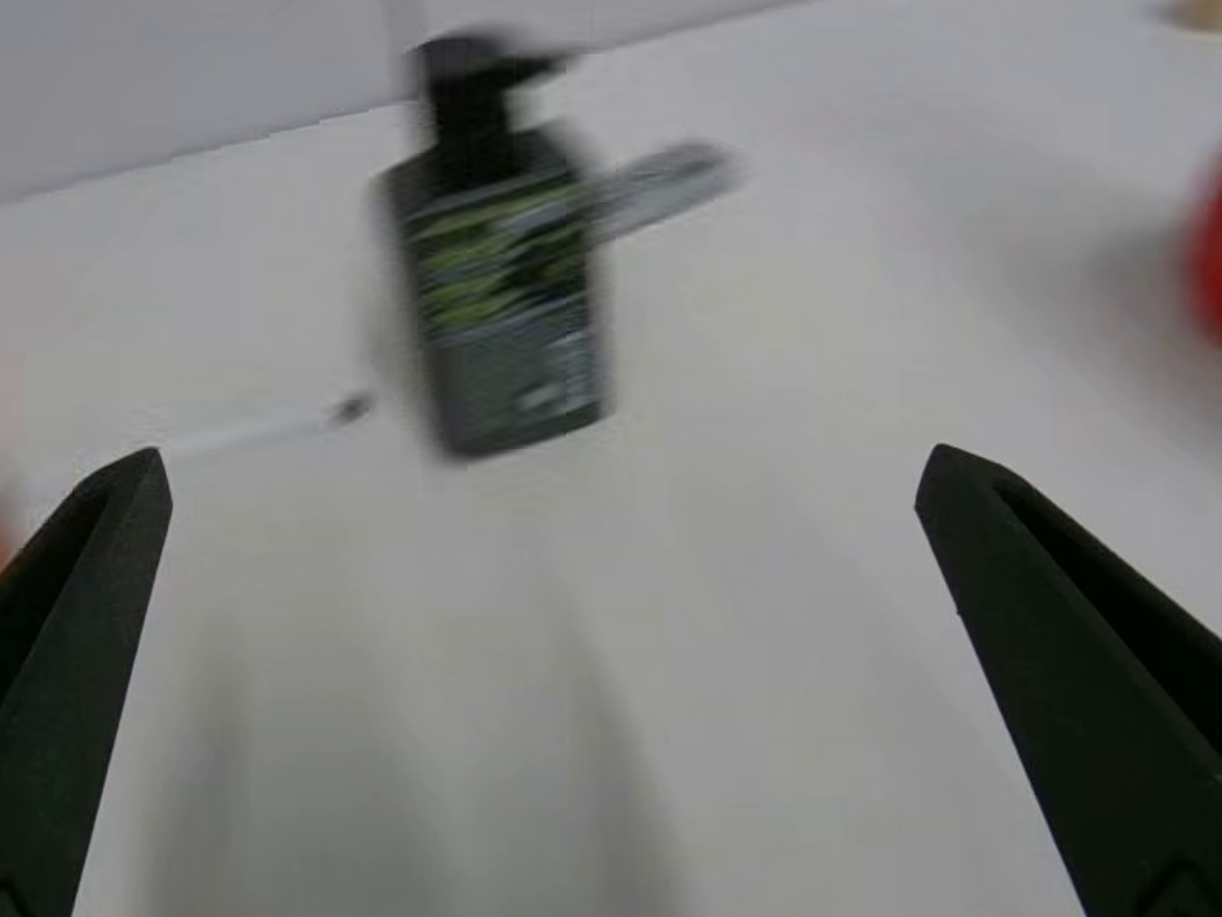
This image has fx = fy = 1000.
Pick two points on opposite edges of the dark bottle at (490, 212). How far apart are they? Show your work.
True size ~ 13.3 cm
Edge pixels: (453, 36), (539, 441)
Size in pixels = sqrt((539 - 453)**2 + (441 - 36)**2) = 414 px
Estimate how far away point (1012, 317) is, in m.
0.37
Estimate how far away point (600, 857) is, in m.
0.25
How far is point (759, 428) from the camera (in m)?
0.35
